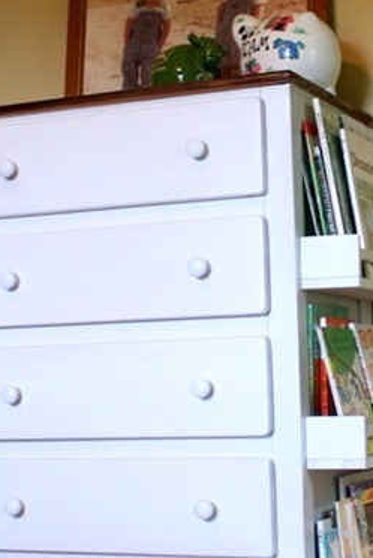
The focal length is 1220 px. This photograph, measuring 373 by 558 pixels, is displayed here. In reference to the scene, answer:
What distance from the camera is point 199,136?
1.96 m

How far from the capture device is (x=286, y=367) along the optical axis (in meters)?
1.88

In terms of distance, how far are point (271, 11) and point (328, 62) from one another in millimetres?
287

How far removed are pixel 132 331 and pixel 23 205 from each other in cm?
29

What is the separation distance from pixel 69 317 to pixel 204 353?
0.25m

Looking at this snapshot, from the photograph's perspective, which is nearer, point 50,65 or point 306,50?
point 306,50

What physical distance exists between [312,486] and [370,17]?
0.94 meters

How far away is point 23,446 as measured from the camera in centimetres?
208

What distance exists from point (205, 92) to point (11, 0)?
866 mm

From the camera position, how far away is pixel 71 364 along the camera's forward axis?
6.64 ft

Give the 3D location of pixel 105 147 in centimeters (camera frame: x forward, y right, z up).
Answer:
(203, -13, 22)

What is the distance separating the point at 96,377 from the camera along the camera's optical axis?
2.00 metres

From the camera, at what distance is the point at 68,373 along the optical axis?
202 cm

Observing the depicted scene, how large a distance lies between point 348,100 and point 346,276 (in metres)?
0.56

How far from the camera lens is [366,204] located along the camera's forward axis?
2.05 meters

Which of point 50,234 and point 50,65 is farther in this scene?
point 50,65

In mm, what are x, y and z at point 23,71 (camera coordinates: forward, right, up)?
(2636, -346, 440)

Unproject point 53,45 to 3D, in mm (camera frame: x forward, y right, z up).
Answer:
(2612, -279, 489)

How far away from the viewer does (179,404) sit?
194 centimetres

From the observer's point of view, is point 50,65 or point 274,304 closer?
point 274,304

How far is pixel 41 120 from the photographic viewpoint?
6.84 feet
